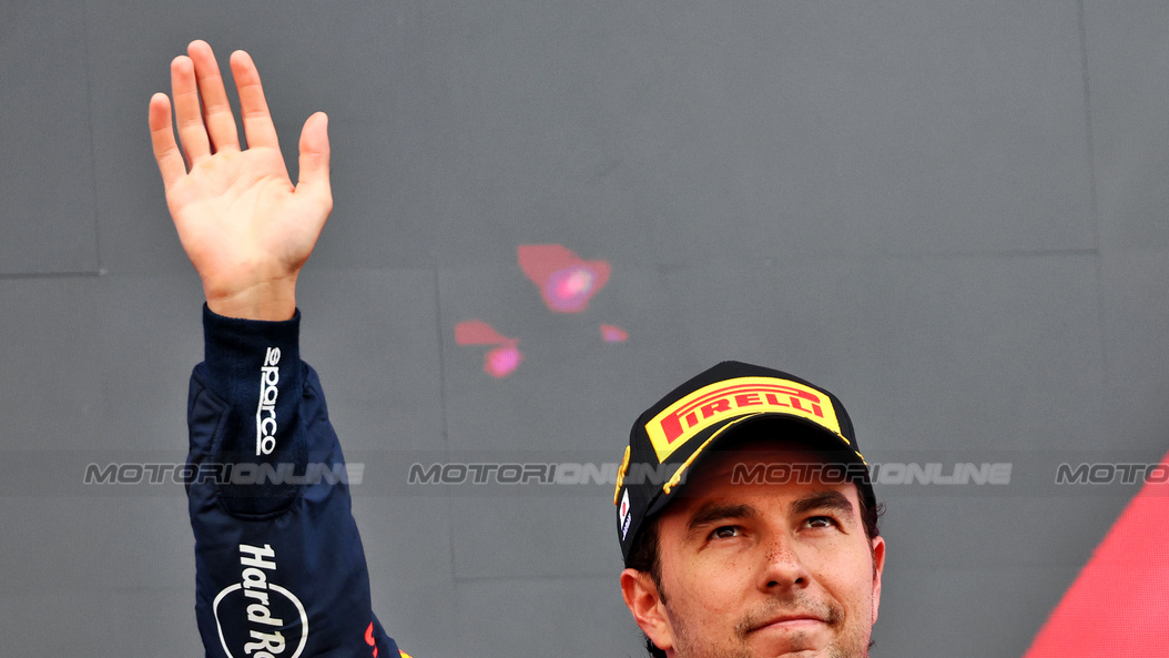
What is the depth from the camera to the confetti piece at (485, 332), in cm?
1037.5
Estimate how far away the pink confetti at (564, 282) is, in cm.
1038.4
